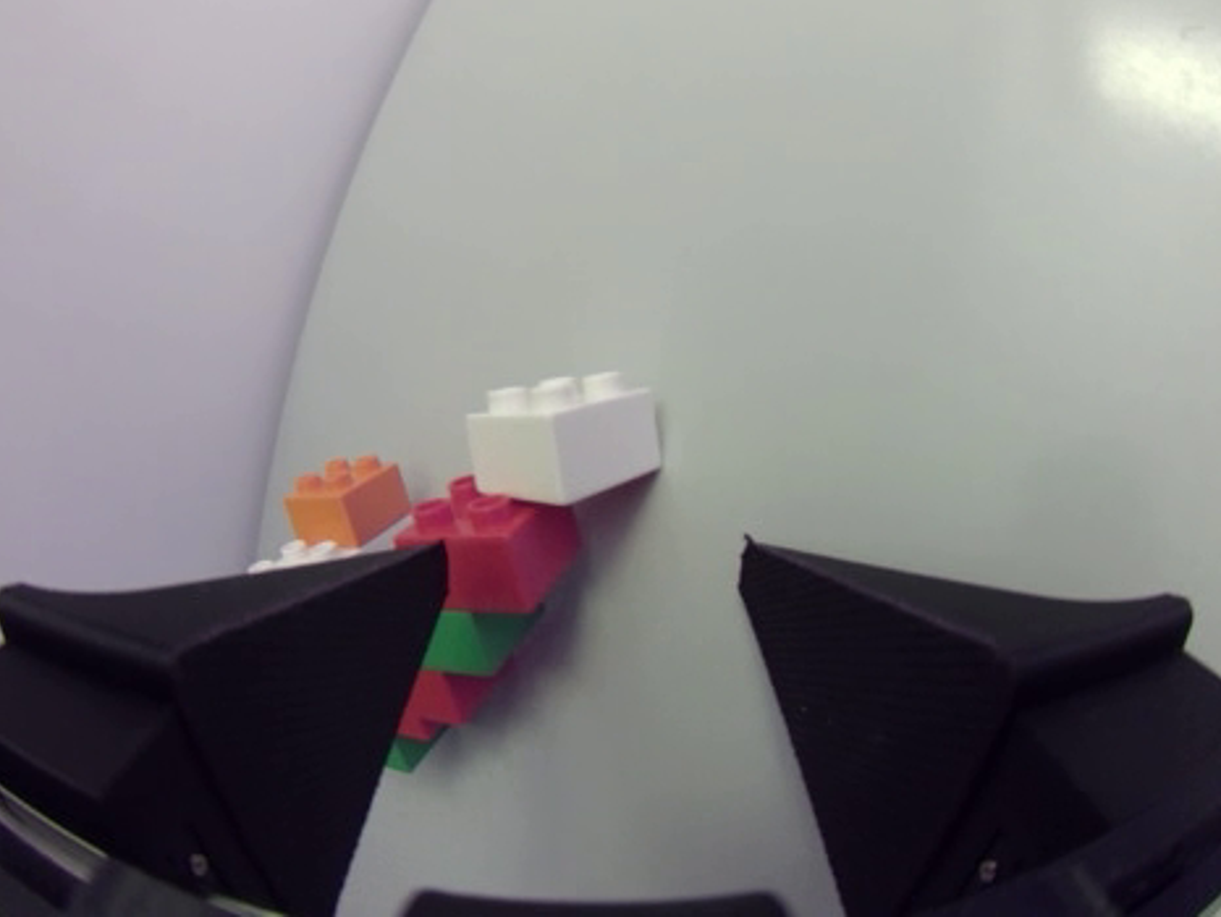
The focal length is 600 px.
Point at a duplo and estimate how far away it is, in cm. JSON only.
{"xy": [467, 564], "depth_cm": 12.5}
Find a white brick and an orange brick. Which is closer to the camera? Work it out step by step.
White brick: pixel (562, 444), depth ≈ 12.0 cm
Orange brick: pixel (347, 499), depth ≈ 17.7 cm
Comparison: 12.0 < 17.7
Closer: white brick
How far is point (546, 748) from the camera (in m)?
0.148
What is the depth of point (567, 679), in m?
0.148
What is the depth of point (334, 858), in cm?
6.6
